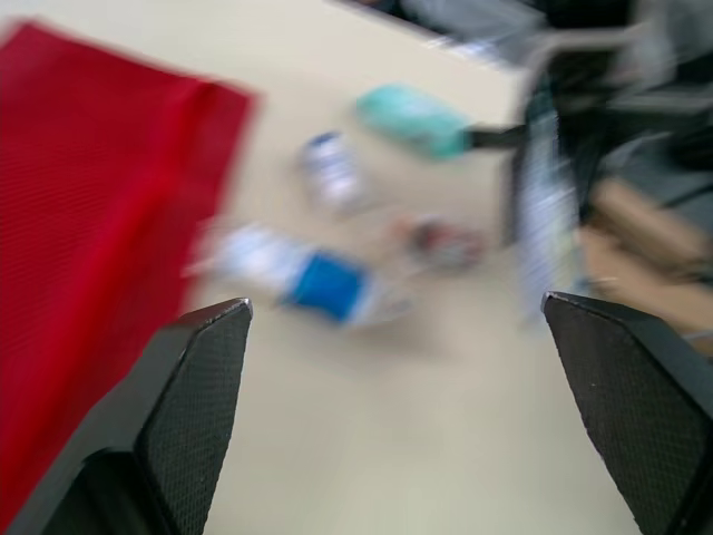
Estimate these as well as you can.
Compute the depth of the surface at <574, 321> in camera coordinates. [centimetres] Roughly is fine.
The depth is 9 centimetres.
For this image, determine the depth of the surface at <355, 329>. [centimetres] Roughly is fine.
Estimated at 24 centimetres.
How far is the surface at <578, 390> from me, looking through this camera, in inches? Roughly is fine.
Somewhere near 3 inches.
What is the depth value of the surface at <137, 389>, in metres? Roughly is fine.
It's 0.06 metres away.
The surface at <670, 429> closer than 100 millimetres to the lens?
yep
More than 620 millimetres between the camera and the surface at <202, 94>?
nope
